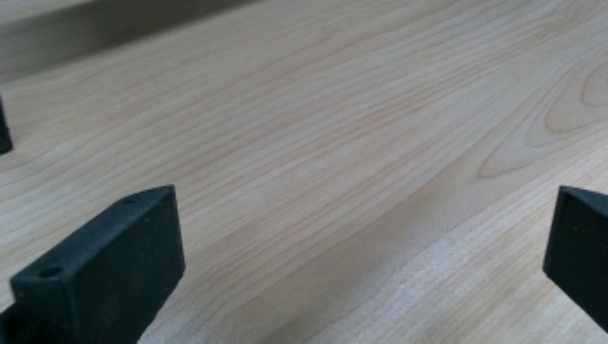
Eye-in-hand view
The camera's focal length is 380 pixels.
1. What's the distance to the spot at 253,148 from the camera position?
Roughly 12.4 centimetres.
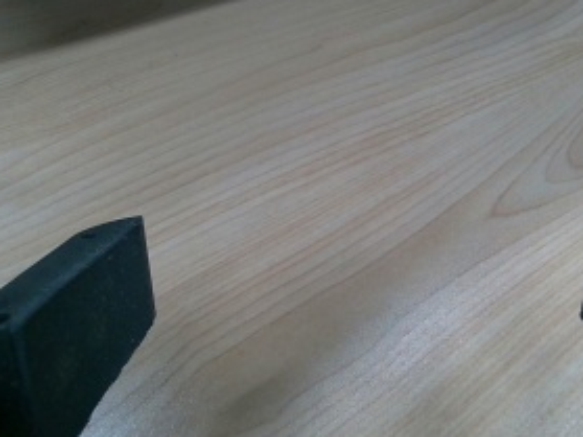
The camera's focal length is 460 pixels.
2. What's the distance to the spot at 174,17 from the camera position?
Roughly 17.6 centimetres.
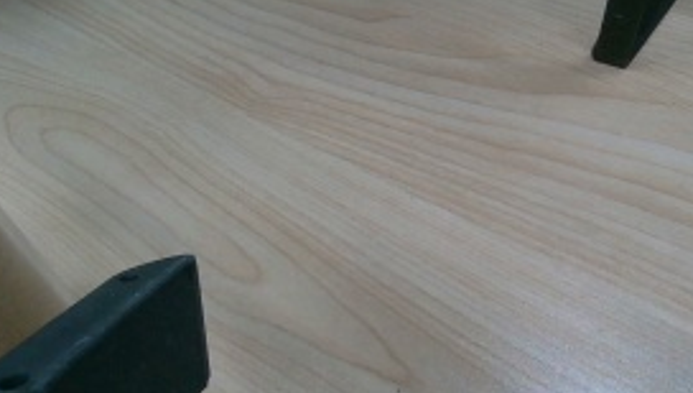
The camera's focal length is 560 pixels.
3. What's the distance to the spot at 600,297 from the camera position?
Roughly 15.4 centimetres.
